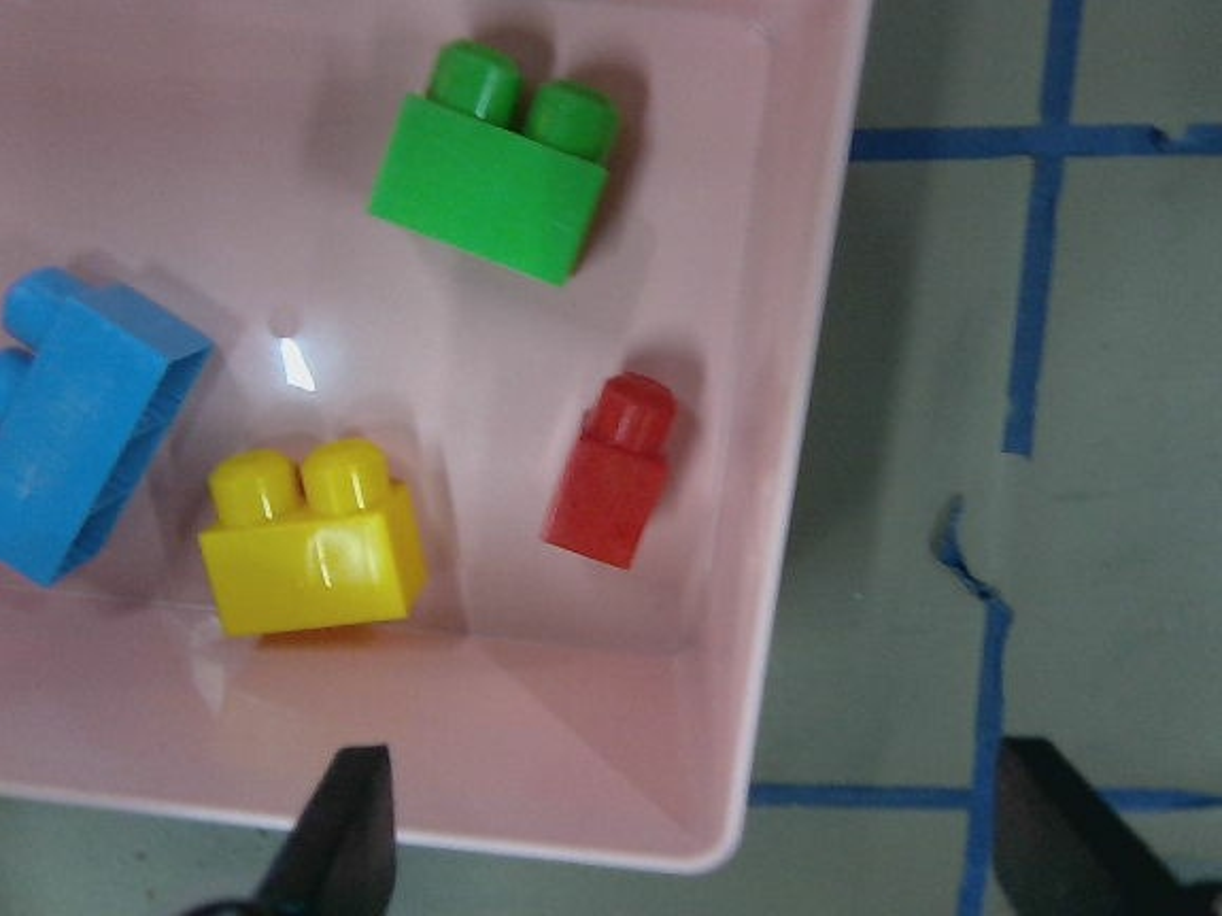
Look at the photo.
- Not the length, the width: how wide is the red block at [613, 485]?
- 3.1 cm
